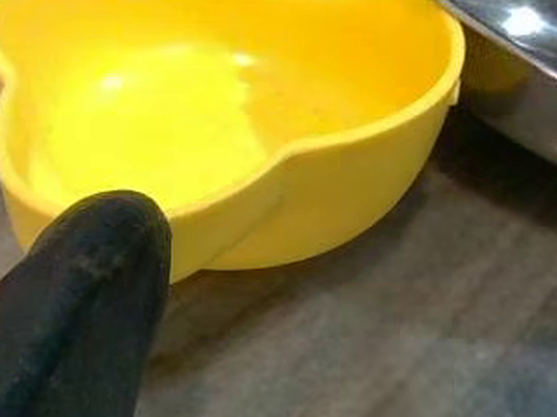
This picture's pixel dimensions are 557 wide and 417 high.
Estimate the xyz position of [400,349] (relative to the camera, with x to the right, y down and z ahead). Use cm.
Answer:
(2.8, 3.2, 16.1)

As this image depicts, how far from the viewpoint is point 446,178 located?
20.7 cm

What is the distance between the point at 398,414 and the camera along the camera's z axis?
5.84 inches

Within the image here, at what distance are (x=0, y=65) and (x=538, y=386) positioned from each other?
0.438 ft

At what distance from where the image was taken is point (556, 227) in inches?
7.71

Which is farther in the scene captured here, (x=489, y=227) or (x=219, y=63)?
(x=219, y=63)

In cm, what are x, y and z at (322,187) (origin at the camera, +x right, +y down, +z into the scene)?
(0.9, -0.4, 14.5)

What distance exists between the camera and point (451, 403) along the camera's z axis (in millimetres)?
151

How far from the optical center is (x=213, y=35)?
0.720 ft

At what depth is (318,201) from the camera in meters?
0.149

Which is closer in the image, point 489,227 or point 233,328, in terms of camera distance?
point 233,328

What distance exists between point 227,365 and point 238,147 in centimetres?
6.8

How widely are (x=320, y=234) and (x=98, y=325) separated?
0.092m

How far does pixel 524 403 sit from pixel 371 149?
66mm

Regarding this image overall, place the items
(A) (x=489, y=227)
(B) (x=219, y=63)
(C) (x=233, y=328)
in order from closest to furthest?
(C) (x=233, y=328) → (A) (x=489, y=227) → (B) (x=219, y=63)

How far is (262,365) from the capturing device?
0.506ft

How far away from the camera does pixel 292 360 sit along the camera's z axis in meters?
0.156

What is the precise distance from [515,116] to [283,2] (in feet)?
0.261

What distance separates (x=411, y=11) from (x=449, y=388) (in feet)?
0.337

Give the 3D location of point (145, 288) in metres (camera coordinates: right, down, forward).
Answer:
(-0.016, 0.010, 0.090)

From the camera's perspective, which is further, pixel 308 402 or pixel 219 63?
pixel 219 63

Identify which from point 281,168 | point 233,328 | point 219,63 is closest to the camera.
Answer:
point 281,168

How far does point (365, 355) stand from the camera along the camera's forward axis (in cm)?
15.9
